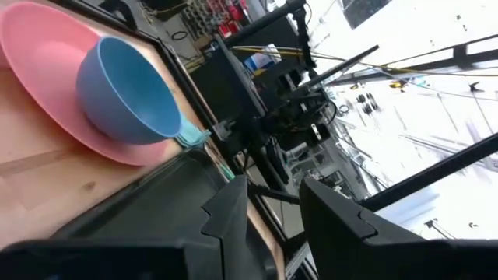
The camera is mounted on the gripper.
* **3D dist the bowl at x=128, y=93 to the plate at x=47, y=71 (meters):** 0.120
* **the plate range from camera (meters):** 0.275
* **width of the bowl in scene (meters):** 0.123
